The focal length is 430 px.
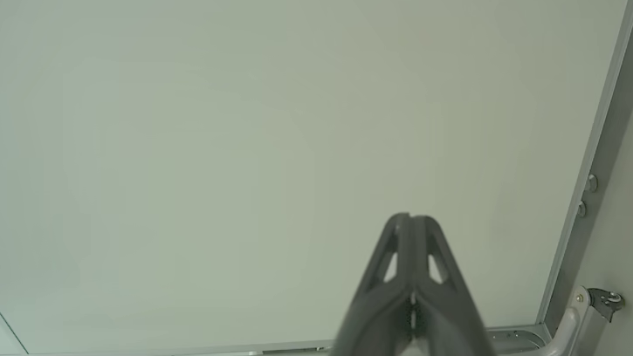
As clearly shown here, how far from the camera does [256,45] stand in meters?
0.656

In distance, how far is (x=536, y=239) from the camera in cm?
79.7

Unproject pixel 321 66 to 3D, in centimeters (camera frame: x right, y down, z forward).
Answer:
(1.1, -16.8, 66.2)

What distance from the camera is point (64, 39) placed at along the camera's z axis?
665mm

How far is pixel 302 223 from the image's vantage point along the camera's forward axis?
806 mm

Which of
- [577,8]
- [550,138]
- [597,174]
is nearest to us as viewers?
[577,8]

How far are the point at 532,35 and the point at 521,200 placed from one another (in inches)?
12.01

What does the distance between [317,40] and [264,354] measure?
651 mm

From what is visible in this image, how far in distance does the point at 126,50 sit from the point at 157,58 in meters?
0.042

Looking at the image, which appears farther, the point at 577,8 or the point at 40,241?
the point at 40,241

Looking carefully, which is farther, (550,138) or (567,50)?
(550,138)

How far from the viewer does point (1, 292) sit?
933 mm

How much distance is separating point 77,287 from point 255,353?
371 mm

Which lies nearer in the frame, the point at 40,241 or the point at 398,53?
the point at 398,53

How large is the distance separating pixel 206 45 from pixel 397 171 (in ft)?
1.167

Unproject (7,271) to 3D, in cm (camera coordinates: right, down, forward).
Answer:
(-57.4, 17.8, 90.2)

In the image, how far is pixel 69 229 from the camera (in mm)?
842

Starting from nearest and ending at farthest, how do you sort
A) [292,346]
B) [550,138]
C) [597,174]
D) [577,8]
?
[577,8]
[550,138]
[597,174]
[292,346]

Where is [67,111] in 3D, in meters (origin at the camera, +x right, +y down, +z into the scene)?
(-0.367, -0.100, 0.719)

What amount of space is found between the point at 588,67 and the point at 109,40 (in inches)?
28.18

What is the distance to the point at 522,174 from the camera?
726mm

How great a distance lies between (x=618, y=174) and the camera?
27.83 inches

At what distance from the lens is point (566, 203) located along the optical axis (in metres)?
0.751
